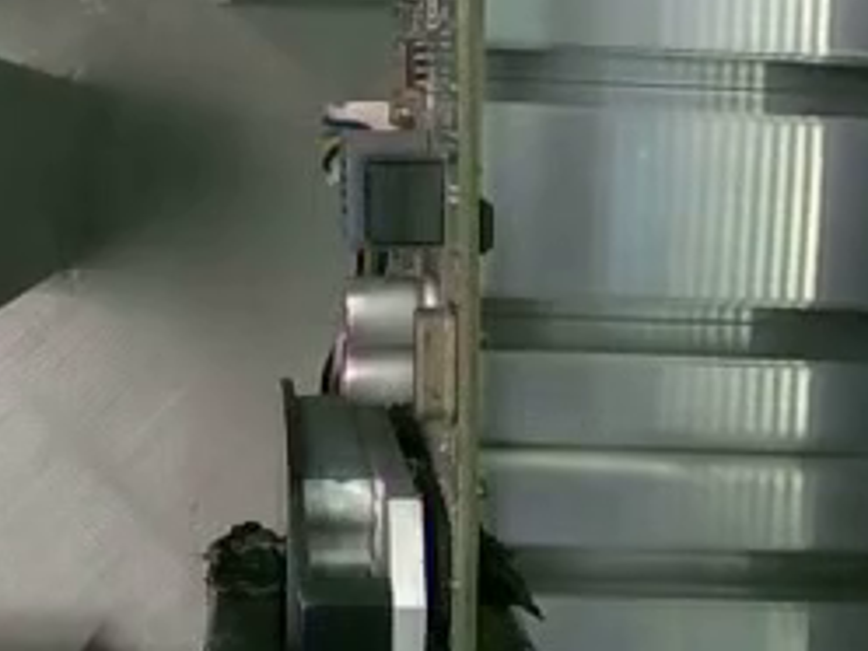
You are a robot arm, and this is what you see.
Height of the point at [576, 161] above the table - 0 millimeters
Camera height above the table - 216 millimeters
